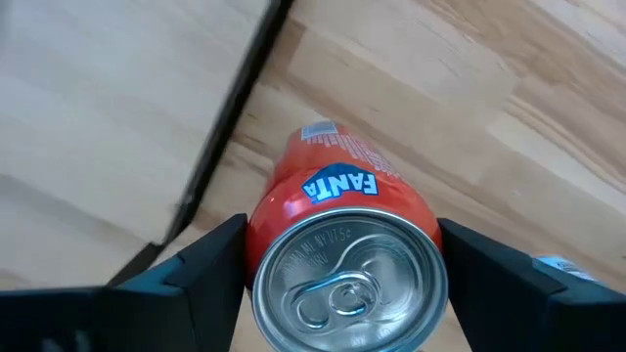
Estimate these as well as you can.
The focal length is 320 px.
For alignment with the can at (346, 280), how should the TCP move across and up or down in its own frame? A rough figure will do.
left: 3 mm, then down: 0 mm
